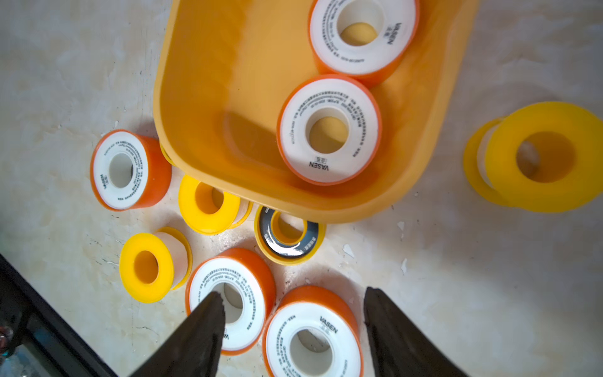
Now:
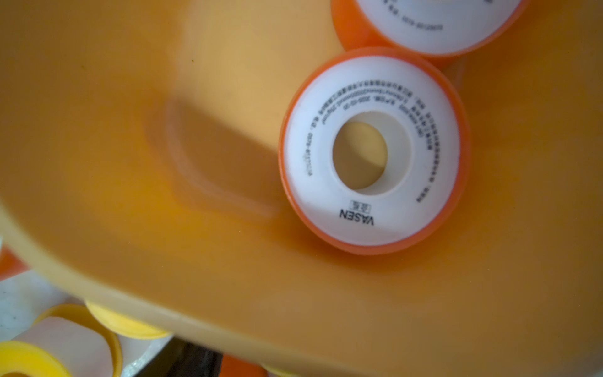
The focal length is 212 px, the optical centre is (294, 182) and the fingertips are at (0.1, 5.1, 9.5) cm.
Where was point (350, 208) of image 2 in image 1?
[315, 161]
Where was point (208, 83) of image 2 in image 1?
[245, 101]
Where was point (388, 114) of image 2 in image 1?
[335, 108]
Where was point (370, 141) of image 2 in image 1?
[338, 129]
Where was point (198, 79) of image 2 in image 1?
[240, 100]
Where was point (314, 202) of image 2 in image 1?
[295, 158]
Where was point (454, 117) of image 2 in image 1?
[373, 107]
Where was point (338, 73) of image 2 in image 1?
[307, 89]
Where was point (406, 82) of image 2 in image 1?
[344, 90]
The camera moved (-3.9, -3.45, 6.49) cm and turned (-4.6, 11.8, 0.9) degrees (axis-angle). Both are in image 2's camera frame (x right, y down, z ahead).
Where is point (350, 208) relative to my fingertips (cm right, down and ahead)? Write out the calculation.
Match in image 1: (315, 161)
Lens distortion: small
Corrected for the turn = (315, 161) rotated by (4.6, -11.8, -0.9) degrees = (271, 144)
Parallax in x = 271 - 350 = -79 px
Pixels from centre = 271 - 294 = -23 px
Depth = (focal length · move right - pixels from centre · move ahead) / parallax = (212 · (-3.9) - (-23) · 6.49) / (-79) = (-826.8 - (-149.27)) / (-79) = -677.53 / (-79) = 8.6 cm
Right of the camera = (x - centre x) · depth / focal length = (350 - 294) · 8.6 / 212 = 2.3 cm
Down from the camera = (y - centre y) · depth / focal length = (208 - 182) · 8.6 / 212 = 1.1 cm
Offset = (right, down, depth) - fingertips = (2.3, 1.1, 8.6) - (0.1, 5.1, 9.5) = (2.2, -4.0, -0.9) cm
Between the fingers? no
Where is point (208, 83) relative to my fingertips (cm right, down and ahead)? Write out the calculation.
Match in image 1: (245, 101)
Lens distortion: small
Corrected for the turn = (245, 101) rotated by (4.6, -11.8, -0.9) degrees = (192, 75)
Parallax in x = 192 - 208 = -16 px
Pixels from centre = 192 - 294 = -102 px
Depth = (focal length · move right - pixels from centre · move ahead) / parallax = (212 · (-3.9) - (-102) · 6.49) / (-16) = (-826.8 - (-661.98)) / (-16) = -164.82 / (-16) = 10.3 cm
Right of the camera ≈ -4.2 cm
Down from the camera ≈ -4.5 cm
Offset = (right, down, depth) - fingertips = (-4.2, -4.5, 10.3) - (0.1, 5.1, 9.5) = (-4.3, -9.6, 0.8) cm
Between the fingers? no
